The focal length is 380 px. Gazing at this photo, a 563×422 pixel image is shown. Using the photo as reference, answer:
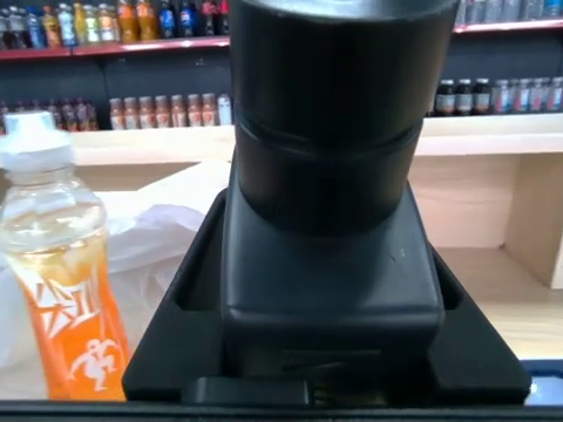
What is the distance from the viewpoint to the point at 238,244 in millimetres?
73

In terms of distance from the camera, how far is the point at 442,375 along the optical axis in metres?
0.065

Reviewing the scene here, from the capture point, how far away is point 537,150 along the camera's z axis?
38.2 centimetres

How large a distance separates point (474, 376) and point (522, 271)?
48.1 centimetres

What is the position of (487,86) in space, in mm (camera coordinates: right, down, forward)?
(886, -539, 1678)

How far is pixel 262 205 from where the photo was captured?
75mm

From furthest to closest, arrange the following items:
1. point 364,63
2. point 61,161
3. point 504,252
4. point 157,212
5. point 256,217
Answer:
point 504,252 > point 157,212 > point 61,161 > point 256,217 > point 364,63

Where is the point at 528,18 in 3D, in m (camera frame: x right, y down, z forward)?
(1.057, -0.828, 1.667)

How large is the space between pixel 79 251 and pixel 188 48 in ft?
5.570

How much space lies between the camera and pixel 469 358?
0.069 m

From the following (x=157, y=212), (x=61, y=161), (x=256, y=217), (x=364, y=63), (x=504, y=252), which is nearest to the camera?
(x=364, y=63)

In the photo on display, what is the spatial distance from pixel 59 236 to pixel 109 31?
5.617 feet

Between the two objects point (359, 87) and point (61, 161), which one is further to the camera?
point (61, 161)

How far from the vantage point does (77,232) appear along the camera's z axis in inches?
9.33

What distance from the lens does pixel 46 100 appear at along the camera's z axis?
5.897ft

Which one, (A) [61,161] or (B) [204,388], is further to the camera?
(A) [61,161]

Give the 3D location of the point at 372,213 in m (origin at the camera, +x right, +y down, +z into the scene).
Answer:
(0.017, 0.001, 0.074)

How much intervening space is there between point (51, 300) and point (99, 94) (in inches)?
73.19

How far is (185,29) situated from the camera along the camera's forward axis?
167.0 centimetres

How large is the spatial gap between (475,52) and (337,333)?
2069 mm

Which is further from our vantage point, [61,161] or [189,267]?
[61,161]

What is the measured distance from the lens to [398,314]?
0.213 ft

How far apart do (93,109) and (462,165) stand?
170.2 cm
